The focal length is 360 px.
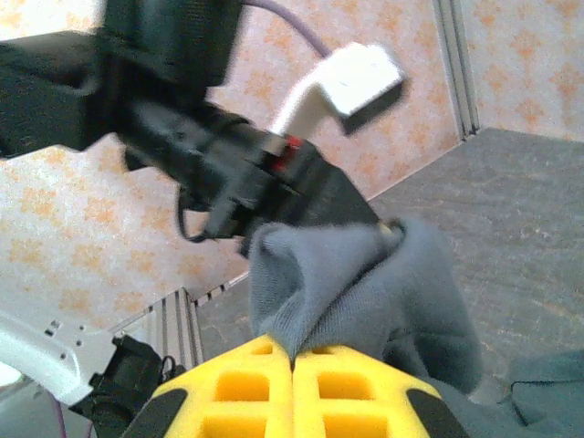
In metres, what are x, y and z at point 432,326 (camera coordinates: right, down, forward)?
(0.043, 0.034, 0.111)

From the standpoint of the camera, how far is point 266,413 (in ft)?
0.191

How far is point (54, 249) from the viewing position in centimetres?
62.2

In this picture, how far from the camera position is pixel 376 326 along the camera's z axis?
90 millimetres

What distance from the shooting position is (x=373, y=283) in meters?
0.096

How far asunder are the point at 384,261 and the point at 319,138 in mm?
637

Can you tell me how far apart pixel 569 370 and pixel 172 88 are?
1.289 ft

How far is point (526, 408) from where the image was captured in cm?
30.3

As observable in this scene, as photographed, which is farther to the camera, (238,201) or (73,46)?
(73,46)

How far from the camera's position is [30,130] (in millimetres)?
198

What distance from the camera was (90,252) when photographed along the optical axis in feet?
2.117

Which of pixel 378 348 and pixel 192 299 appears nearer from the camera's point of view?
pixel 378 348

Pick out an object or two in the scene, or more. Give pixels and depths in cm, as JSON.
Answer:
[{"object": "t-shirt", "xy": [365, 283], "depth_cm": 9.5}]

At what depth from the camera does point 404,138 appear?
78.4 cm

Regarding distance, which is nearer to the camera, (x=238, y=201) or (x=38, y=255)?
(x=238, y=201)

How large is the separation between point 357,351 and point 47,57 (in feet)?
0.694

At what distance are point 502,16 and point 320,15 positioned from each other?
0.318m

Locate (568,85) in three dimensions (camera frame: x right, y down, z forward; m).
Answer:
(0.443, -0.213, 0.575)
